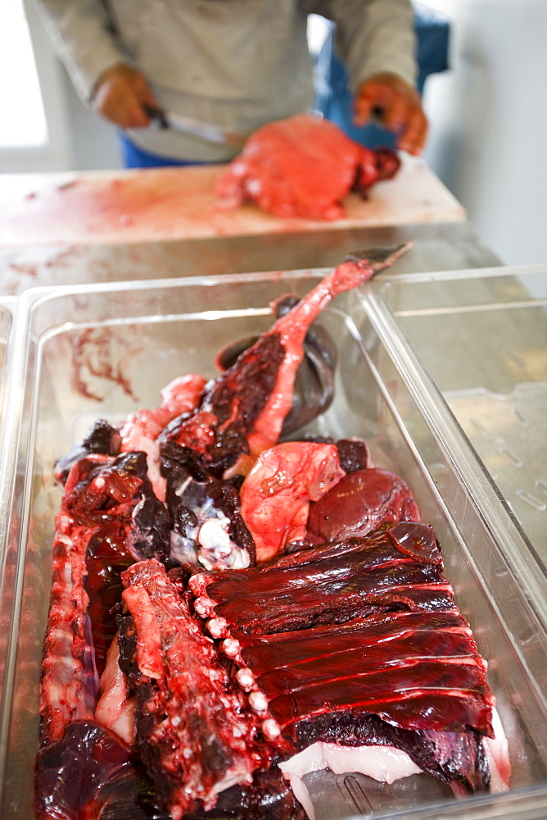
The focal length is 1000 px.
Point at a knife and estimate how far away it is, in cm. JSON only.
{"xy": [194, 127], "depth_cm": 193.6}
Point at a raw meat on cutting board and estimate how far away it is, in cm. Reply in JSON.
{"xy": [301, 170], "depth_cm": 169.1}
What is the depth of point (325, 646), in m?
0.934
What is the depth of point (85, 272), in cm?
156.5
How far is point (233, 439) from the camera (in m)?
1.111
